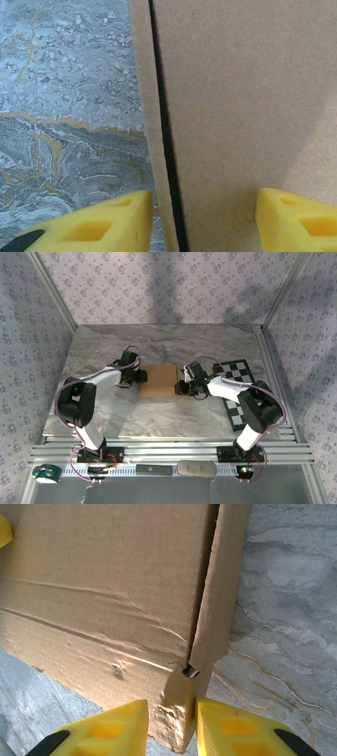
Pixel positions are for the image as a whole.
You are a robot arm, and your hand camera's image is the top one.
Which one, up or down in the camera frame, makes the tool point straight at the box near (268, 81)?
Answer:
Up.
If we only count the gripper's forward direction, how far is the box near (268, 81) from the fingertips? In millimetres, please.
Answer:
18 mm.
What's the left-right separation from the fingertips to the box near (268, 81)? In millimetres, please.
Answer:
Right: 23 mm.
